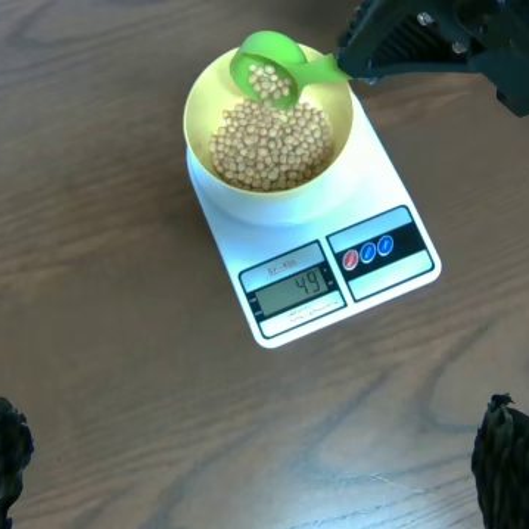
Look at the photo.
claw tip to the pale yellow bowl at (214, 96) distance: 309 mm
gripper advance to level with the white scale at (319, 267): 255 mm
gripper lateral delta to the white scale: Right: 48 mm
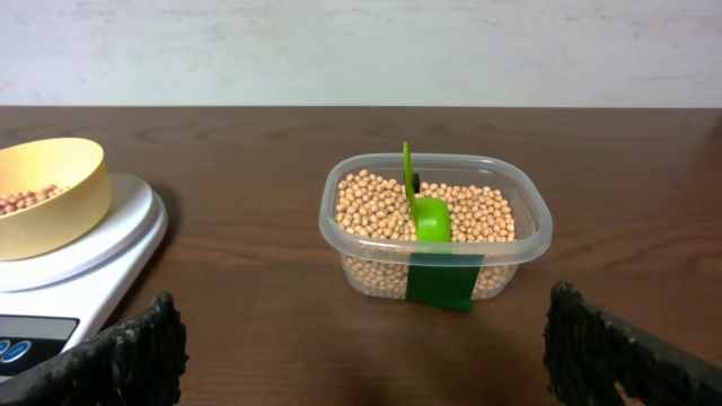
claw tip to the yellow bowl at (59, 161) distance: 355 mm
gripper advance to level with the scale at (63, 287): 142 mm
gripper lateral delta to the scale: Left: 216 mm
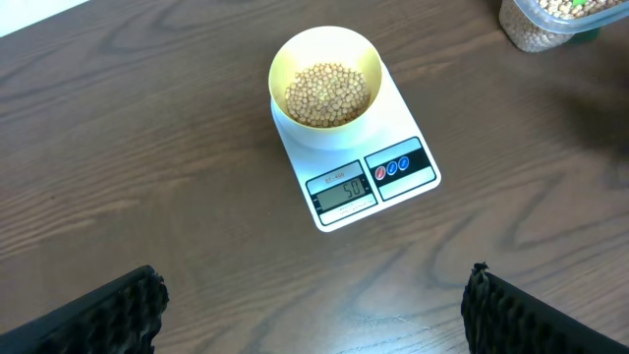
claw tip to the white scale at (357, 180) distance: 273 mm
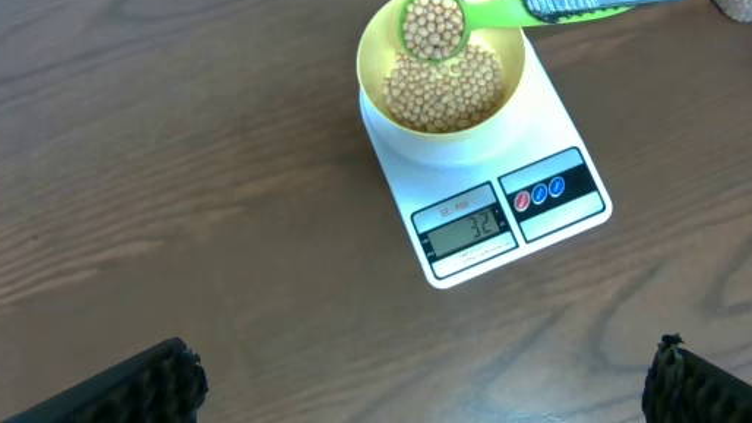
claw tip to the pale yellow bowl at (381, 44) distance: 305 mm
